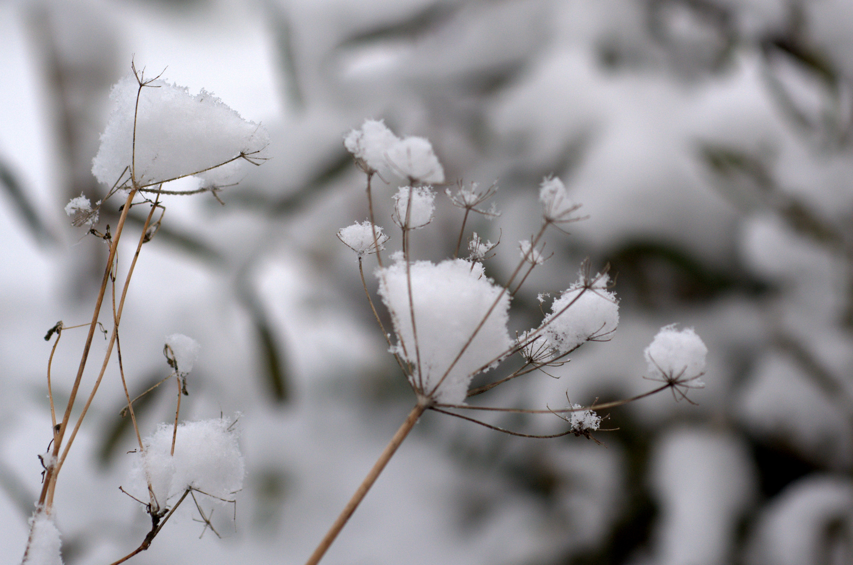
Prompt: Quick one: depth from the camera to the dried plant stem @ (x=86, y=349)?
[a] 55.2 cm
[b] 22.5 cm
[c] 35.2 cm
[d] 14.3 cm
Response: [d]

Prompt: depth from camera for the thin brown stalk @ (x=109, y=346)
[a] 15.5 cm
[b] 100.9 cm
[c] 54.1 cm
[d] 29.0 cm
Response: [a]

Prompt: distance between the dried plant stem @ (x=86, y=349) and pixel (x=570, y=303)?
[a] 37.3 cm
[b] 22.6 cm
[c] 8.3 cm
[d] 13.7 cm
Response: [d]

